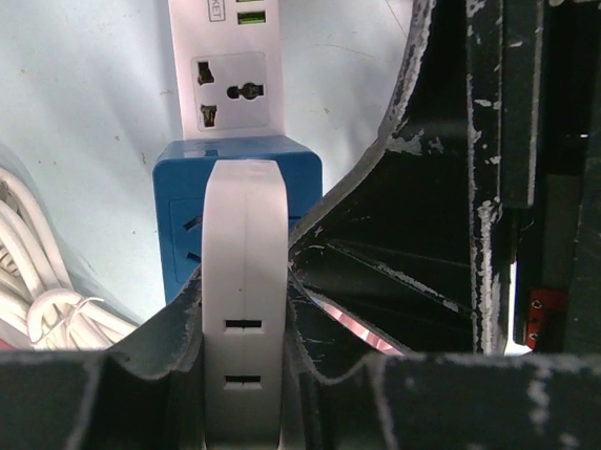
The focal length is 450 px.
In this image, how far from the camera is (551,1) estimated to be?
0.218 ft

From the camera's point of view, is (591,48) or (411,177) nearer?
(591,48)

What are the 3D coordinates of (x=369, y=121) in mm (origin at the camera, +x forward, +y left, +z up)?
(248, -36, 56)

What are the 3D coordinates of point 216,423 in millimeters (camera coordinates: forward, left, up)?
(96, 18, -43)

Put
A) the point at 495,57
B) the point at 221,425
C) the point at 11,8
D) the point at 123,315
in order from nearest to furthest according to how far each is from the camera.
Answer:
1. the point at 495,57
2. the point at 221,425
3. the point at 11,8
4. the point at 123,315

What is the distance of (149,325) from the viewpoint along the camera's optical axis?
0.296 ft

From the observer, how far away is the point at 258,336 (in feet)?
0.297

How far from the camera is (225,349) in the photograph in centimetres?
9.1

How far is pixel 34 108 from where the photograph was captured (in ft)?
0.732

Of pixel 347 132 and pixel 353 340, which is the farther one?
pixel 347 132

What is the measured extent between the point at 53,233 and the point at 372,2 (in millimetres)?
211

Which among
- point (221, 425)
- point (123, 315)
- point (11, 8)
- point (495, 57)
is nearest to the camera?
point (495, 57)

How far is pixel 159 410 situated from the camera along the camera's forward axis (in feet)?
0.197

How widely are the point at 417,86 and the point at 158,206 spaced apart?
0.097 meters

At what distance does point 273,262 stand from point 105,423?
4.9cm

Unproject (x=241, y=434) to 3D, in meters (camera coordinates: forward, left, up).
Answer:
(0.098, 0.013, -0.046)

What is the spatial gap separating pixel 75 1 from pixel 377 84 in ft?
0.527

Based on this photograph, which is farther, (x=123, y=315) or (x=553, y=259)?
(x=123, y=315)

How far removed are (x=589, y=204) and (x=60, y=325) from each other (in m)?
0.234

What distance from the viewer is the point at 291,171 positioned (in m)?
0.156

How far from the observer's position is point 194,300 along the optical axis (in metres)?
0.106

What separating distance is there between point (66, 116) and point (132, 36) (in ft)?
0.181

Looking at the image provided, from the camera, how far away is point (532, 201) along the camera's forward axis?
8.5cm
